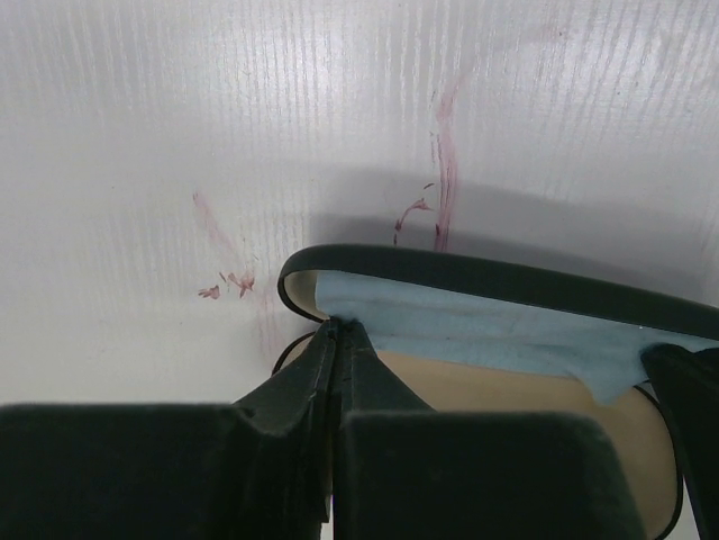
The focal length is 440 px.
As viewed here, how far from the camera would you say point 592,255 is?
0.543 feet

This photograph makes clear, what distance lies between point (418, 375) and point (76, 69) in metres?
0.168

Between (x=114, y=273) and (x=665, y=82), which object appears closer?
(x=665, y=82)

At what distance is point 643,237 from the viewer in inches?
6.35

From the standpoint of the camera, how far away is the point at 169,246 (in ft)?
0.576

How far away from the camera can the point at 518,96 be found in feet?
0.475

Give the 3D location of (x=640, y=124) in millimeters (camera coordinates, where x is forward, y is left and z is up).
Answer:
(146, -93, 51)

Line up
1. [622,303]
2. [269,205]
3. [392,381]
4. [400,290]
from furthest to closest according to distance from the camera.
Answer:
[269,205] → [400,290] → [622,303] → [392,381]

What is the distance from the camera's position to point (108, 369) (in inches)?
7.99

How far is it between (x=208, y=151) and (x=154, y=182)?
25 millimetres

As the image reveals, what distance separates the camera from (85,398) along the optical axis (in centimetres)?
21.1

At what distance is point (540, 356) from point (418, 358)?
0.154ft

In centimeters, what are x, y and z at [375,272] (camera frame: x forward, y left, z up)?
(12.2, -0.4, 0.1)

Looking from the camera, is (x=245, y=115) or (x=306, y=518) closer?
(x=306, y=518)

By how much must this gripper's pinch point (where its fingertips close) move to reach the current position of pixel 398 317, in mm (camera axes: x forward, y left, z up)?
(9, -19, 4)

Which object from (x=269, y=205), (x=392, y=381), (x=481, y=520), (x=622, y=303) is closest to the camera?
(x=481, y=520)

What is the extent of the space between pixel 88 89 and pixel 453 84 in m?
0.127

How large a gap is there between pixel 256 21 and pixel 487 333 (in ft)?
0.437

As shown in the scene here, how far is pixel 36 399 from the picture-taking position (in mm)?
214

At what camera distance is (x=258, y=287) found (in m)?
0.180

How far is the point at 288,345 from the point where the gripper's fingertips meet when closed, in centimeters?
5.0

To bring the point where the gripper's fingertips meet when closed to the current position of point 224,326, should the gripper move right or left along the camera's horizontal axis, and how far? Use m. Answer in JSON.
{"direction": "left", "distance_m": 0.053}

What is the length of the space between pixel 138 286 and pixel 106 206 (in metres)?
0.035

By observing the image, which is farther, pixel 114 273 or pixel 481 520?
pixel 114 273

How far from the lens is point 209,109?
15.3 cm

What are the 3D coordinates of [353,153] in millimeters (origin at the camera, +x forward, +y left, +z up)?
(156, 3, 43)

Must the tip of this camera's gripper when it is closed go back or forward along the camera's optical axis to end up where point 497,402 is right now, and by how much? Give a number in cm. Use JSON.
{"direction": "forward", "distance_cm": 2.7}
